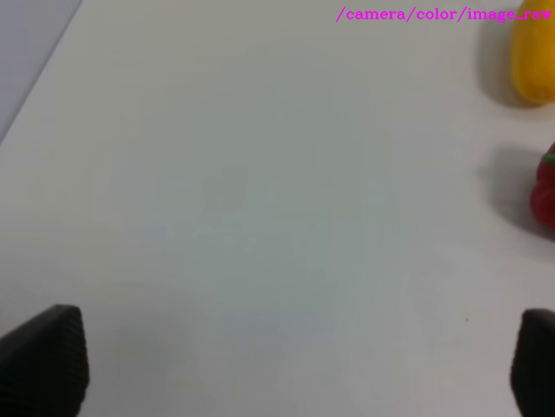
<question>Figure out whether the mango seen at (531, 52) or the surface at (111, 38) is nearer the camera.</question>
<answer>the mango seen at (531, 52)</answer>
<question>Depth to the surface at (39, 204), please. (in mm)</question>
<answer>roughly 364 mm</answer>
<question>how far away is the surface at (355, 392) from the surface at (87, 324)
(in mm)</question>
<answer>roughly 202 mm</answer>
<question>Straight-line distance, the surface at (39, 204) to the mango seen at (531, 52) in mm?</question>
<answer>roughly 417 mm</answer>
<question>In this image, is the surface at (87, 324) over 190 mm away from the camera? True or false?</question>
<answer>true</answer>
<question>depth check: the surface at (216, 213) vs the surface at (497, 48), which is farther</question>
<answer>the surface at (497, 48)</answer>
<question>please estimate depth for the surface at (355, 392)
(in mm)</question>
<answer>roughly 294 mm</answer>
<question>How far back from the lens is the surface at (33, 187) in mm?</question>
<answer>roughly 371 mm</answer>
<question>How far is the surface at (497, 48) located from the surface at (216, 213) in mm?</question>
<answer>roughly 307 mm</answer>
